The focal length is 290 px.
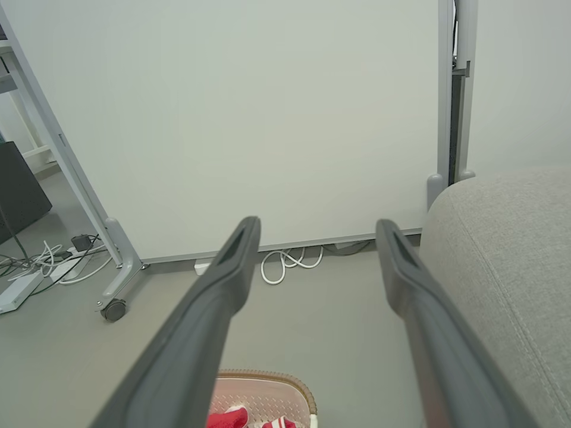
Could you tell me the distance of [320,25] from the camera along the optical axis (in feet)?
1.96

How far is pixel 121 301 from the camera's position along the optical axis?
901 millimetres

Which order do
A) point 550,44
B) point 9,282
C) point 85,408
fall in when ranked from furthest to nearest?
point 9,282 > point 85,408 > point 550,44

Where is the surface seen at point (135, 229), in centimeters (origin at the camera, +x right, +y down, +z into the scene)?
(-46.1, 4.9, 94.9)

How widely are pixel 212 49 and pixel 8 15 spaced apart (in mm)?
487

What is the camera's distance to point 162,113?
746mm

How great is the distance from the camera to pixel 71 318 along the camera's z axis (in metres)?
0.95

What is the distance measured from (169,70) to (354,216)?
1.921ft

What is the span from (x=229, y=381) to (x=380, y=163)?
57.5 cm

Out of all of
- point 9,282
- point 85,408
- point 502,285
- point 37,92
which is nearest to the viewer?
point 502,285

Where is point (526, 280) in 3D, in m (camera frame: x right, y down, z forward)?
(0.229, 0.064, 0.247)

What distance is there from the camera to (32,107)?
78.3cm

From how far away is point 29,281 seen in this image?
3.831 ft

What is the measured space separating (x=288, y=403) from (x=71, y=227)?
165.5 centimetres

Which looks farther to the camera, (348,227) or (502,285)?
(348,227)

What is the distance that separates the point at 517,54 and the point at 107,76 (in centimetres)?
93.4

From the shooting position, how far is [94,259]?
4.114 ft

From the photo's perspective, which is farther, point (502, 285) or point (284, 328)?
point (284, 328)

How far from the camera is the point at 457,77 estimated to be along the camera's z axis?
603mm

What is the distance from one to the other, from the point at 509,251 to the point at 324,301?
52.5cm

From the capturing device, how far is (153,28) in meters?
0.65

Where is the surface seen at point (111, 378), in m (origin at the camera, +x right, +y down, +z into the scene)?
(-0.404, 0.384, 0.707)

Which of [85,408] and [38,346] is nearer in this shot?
[85,408]
